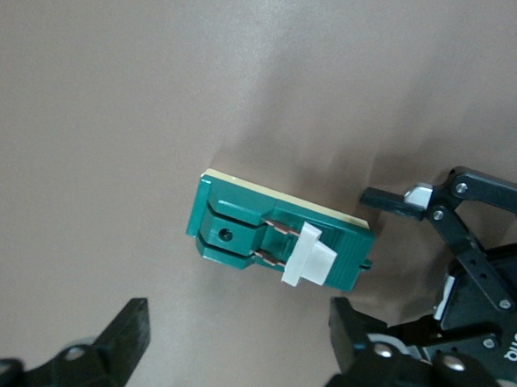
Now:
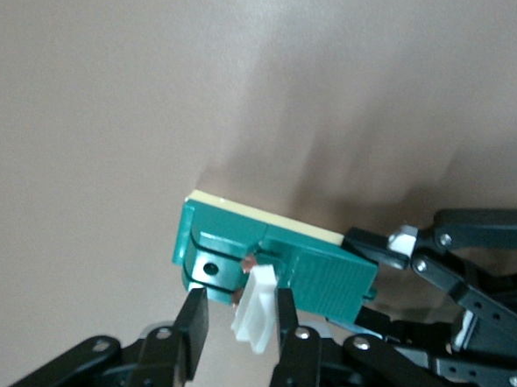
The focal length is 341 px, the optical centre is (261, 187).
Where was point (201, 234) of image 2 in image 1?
[219, 202]
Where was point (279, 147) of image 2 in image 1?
[288, 130]
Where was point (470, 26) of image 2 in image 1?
[457, 27]
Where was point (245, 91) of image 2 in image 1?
[259, 79]
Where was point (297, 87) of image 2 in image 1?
[305, 77]
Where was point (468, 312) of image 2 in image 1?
[450, 279]
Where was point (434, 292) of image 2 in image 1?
[423, 267]
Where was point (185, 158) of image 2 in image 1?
[200, 139]
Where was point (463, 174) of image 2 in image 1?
[450, 158]
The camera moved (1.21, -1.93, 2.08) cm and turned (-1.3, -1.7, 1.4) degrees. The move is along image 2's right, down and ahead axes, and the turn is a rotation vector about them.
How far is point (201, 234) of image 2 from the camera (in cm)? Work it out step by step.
Match in image 1: (219, 202)
Lens distortion: small
Without the rotation = (219, 202) rotated by (1.3, 1.7, -1.4) degrees = (230, 195)
Shift in y = 195 - 234 = -39 px
Pixels from centre = 195 - 187 = 8 px
Depth = (focal length · move down - pixels from centre · move ahead) / shift = (341 · (-1.93) - 8 · 2.08) / (-39) = (-658.13 - 16.64) / (-39) = -674.77 / (-39) = 17.3 cm
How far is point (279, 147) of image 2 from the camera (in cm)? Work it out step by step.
Match in image 1: (288, 130)
Lens distortion: small
Without the rotation = (288, 130) rotated by (1.3, 1.7, -1.4) degrees = (297, 121)
Shift in y = 121 - 147 = -26 px
Pixels from centre = 121 - 187 = -66 px
Depth = (focal length · move down - pixels from centre · move ahead) / shift = (341 · (-1.93) - (-66) · 2.08) / (-26) = (-658.13 - (-137.28)) / (-26) = -520.85 / (-26) = 20.0 cm
